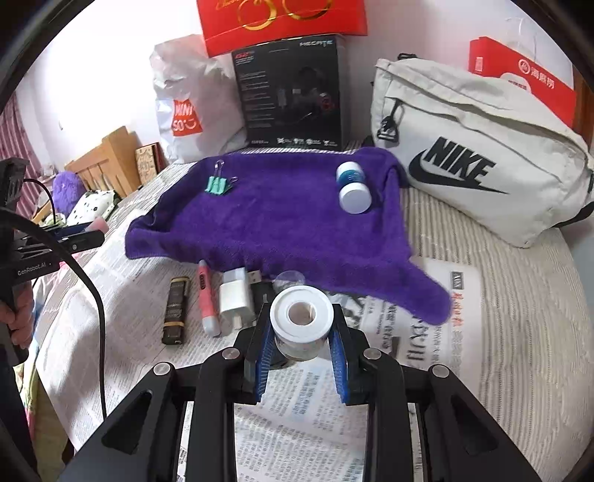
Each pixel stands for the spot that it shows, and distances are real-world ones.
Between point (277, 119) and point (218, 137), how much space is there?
0.436ft

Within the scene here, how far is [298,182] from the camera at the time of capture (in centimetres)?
33.0

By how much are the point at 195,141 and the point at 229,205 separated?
236mm

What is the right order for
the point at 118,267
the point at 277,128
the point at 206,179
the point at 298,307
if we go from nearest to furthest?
the point at 298,307, the point at 118,267, the point at 206,179, the point at 277,128

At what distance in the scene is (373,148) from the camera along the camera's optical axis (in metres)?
0.309

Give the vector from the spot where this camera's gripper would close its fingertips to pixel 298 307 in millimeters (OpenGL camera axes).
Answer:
(-3, 10, 23)

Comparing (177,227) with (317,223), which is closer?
(317,223)

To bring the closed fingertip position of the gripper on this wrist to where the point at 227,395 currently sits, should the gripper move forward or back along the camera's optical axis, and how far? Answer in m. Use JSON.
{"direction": "back", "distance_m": 0.072}

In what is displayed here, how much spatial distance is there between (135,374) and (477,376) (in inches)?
11.93

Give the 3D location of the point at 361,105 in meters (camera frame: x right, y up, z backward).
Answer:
(0.124, 0.306, -0.396)

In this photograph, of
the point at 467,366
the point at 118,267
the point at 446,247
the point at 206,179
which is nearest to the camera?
the point at 467,366

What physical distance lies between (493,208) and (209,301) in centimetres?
34.0

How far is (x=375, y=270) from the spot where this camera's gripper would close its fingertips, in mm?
76

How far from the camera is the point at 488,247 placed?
0.712 feet

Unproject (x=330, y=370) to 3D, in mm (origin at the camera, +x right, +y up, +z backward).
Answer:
(21, -90, -156)

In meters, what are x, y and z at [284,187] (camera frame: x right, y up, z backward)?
(-0.026, 0.096, -0.327)

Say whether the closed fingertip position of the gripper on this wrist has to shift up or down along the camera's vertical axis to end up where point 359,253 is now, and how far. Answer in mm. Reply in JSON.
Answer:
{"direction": "up", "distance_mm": 35}

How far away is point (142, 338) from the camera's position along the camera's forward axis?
0.588ft

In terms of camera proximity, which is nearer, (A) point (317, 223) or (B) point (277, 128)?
(A) point (317, 223)

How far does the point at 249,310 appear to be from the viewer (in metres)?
0.179

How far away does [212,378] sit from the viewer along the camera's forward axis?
61mm

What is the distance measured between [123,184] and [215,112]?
725 millimetres

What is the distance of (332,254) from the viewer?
185 mm

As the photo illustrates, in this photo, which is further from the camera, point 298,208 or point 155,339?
point 298,208

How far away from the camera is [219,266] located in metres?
0.227

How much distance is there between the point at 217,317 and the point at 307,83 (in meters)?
0.392

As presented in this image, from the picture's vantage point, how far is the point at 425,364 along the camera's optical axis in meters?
0.145
